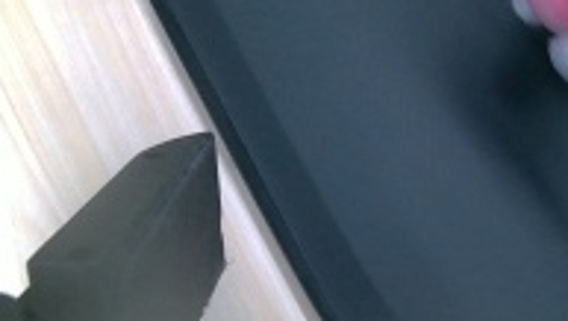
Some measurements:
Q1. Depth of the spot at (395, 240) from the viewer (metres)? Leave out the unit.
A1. 0.227

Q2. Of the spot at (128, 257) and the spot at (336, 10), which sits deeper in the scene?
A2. spot at (336, 10)

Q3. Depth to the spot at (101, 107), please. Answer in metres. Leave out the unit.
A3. 0.256

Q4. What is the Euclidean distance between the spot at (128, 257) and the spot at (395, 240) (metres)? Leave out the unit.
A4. 0.167

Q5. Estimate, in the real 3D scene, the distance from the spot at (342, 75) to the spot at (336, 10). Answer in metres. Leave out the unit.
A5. 0.027

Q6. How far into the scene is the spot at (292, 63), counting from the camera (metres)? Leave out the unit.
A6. 0.246

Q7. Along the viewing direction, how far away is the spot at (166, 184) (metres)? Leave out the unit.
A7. 0.084

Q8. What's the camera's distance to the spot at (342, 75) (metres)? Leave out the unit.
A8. 0.242

